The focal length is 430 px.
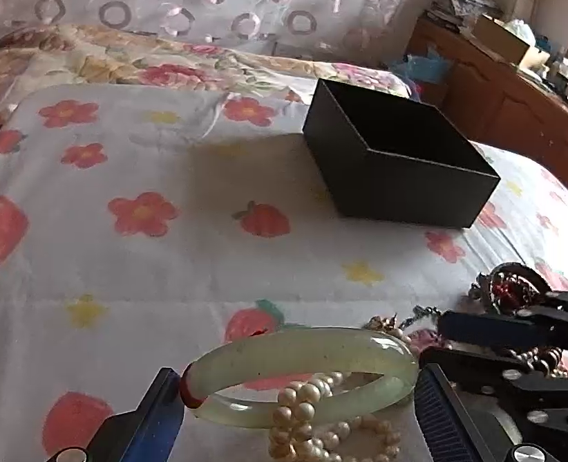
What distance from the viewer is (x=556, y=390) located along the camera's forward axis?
137mm

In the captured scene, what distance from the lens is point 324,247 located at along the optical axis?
276mm

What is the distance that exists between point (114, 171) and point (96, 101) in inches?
4.74

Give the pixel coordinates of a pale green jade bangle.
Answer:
[301,364]

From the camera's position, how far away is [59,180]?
26.0 cm

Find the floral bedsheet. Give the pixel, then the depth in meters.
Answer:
[135, 278], 0.217 meters

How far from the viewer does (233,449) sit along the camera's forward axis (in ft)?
0.53

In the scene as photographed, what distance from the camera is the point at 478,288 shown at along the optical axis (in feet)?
0.90

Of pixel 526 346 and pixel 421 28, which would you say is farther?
pixel 421 28

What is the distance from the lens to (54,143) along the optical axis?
0.29 m

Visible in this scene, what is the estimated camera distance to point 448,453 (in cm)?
8.3

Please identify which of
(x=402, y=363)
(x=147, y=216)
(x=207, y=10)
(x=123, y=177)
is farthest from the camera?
(x=207, y=10)

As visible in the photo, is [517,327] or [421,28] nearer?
[517,327]

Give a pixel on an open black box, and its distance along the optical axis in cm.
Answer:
(398, 157), 27.6 cm

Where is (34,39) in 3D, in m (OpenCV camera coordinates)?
(-0.734, -0.576, 1.002)

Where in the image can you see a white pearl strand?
(332,433)

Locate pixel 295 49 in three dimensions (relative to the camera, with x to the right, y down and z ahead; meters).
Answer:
(0.053, -0.965, 2.114)

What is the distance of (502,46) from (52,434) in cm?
207.9

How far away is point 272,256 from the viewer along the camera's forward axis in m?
0.26

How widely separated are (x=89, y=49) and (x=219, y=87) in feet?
1.33

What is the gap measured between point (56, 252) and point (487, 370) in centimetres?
23.1
